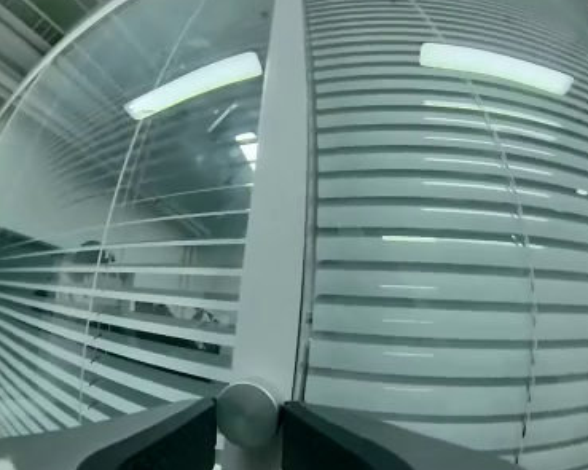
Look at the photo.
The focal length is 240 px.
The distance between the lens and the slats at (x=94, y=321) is 6.5 in.
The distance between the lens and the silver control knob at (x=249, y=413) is 3.6 in.
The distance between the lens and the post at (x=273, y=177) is 5.6 in.
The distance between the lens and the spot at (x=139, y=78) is 12.1 in.
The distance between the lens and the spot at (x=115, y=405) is 5.1 in.
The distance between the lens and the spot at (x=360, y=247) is 6.1 in.
